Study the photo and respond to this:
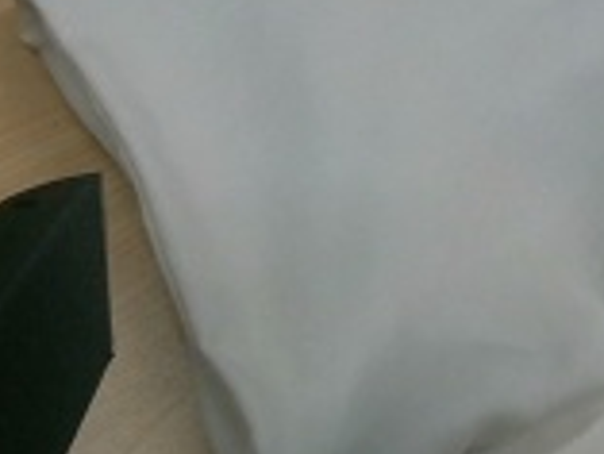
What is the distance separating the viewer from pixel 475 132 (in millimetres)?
199

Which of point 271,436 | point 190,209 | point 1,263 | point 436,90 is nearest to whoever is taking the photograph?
point 1,263

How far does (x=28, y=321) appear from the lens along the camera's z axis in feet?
0.27

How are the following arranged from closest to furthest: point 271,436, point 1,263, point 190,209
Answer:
1. point 1,263
2. point 271,436
3. point 190,209

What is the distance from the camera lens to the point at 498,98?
0.20 metres

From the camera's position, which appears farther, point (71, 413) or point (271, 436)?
point (271, 436)

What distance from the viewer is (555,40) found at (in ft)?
0.70

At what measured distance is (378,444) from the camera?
16.0 cm

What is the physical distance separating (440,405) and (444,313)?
21 mm

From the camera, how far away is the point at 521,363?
0.556 ft

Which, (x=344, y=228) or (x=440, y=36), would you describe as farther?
(x=440, y=36)

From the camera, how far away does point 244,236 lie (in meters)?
0.18

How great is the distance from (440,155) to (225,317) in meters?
0.07

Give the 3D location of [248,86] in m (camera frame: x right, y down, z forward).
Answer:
(-0.013, -0.034, 0.199)

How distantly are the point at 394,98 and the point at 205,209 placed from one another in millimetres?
57

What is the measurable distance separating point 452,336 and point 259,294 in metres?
0.04

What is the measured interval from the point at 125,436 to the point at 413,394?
0.06 meters

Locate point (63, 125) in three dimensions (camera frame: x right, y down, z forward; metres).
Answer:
(-0.059, -0.025, 0.205)

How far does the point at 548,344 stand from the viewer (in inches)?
6.75

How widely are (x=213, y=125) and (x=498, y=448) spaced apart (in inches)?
3.62

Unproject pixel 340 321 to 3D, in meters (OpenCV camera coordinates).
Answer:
(0.008, 0.019, 0.174)

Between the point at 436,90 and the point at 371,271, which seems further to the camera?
the point at 436,90

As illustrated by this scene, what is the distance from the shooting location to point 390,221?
18.8cm
